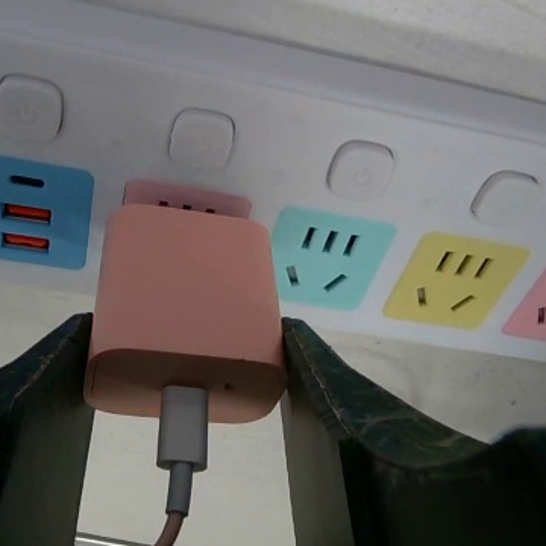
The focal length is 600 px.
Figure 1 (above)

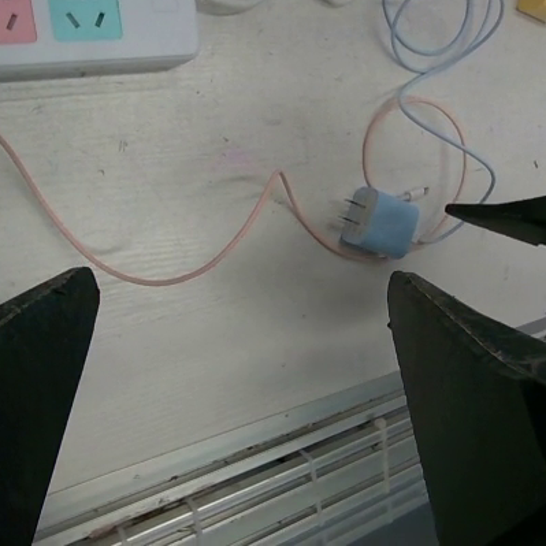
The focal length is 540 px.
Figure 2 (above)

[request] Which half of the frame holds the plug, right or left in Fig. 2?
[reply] right
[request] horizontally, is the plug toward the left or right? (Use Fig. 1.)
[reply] left
